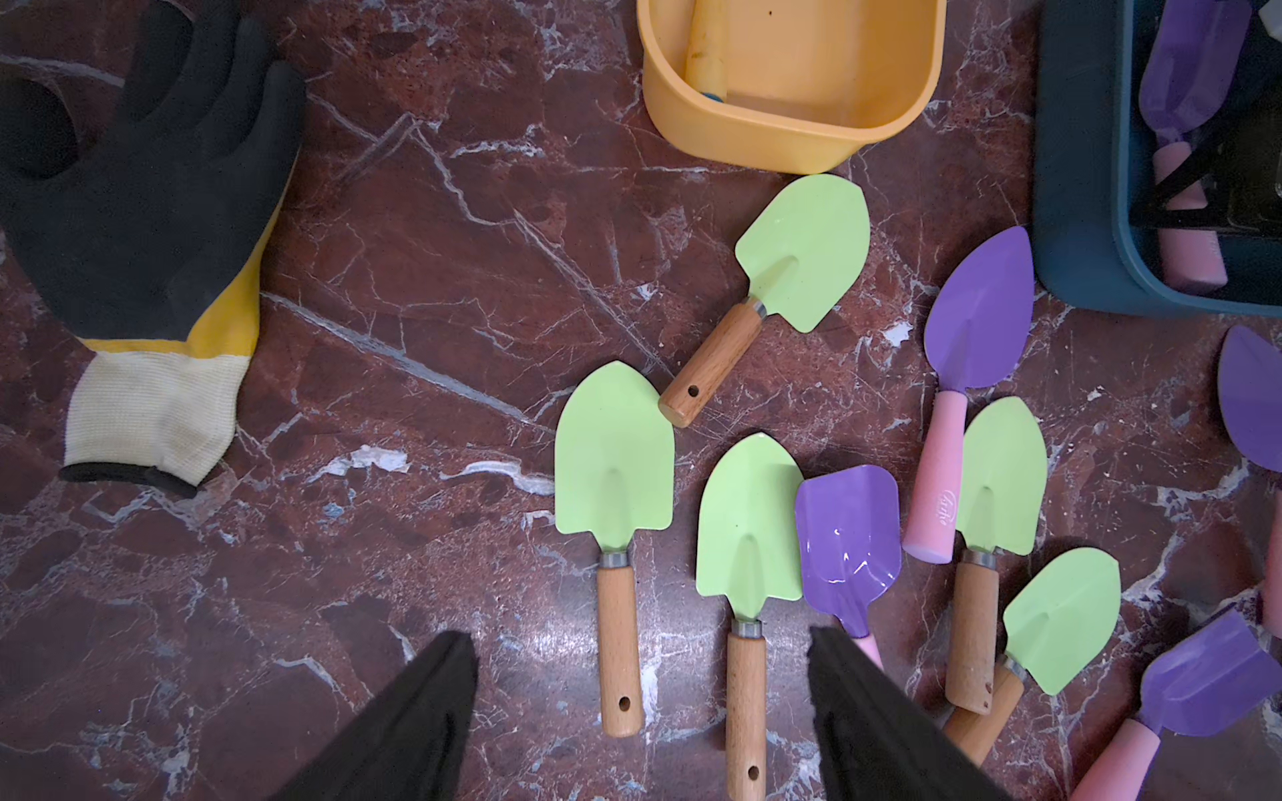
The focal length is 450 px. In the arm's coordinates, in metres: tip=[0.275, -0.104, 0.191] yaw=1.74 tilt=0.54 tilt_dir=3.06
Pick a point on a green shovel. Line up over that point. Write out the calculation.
Green shovel: at (616, 454)
Going straight down, the gripper lands at: (596, 503)
Offset right in the image ≈ 0.013 m
Offset up in the image ≈ 0.026 m
Image right, in the arm's axes = (cos(yaw), sin(yaw)) = (cos(1.74), sin(1.74)) = (-0.168, 0.986)
Image up, in the arm's axes = (-sin(yaw), cos(yaw)) = (-0.986, -0.168)
Move = offset right × image right + offset up × image up = 0.013 × (-0.168, 0.986) + 0.026 × (-0.986, -0.168) = (-0.028, 0.008) m
Goal = tip + move = (0.275, -0.104) + (-0.028, 0.008) = (0.247, -0.096) m
Distance to move = √((-0.028)² + 0.008²) = 0.029 m
Lined up before moving (within 0.02 m)? 0.029 ≥ 0.02, so no
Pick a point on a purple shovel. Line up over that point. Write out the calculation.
Purple shovel: at (981, 315)
Going straight down, the gripper lands at: (596, 503)
Offset right in the image ≈ 0.261 m
Offset up in the image ≈ 0.112 m
Image right, in the arm's axes = (cos(yaw), sin(yaw)) = (cos(1.74), sin(1.74)) = (-0.168, 0.986)
Image up, in the arm's axes = (-sin(yaw), cos(yaw)) = (-0.986, -0.168)
Move = offset right × image right + offset up × image up = 0.261 × (-0.168, 0.986) + 0.112 × (-0.986, -0.168) = (-0.154, 0.239) m
Goal = tip + move = (0.275, -0.104) + (-0.154, 0.239) = (0.121, 0.135) m
Distance to move = √((-0.154)² + 0.239²) = 0.284 m
Lined up before moving (within 0.02 m)? 0.284 ≥ 0.02, so no
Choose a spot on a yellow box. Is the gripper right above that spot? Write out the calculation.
Yellow box: at (830, 65)
Going straight down, the gripper lands at: (596, 503)
Offset right in the image ≈ 0.154 m
Offset up in the image ≈ 0.265 m
Image right, in the arm's axes = (cos(yaw), sin(yaw)) = (cos(1.74), sin(1.74)) = (-0.168, 0.986)
Image up, in the arm's axes = (-sin(yaw), cos(yaw)) = (-0.986, -0.168)
Move = offset right × image right + offset up × image up = 0.154 × (-0.168, 0.986) + 0.265 × (-0.986, -0.168) = (-0.287, 0.107) m
Goal = tip + move = (0.275, -0.104) + (-0.287, 0.107) = (-0.012, 0.003) m
Distance to move = √((-0.287)² + 0.107²) = 0.306 m
Lined up (within 0.02 m)? 0.306 ≥ 0.02, so no
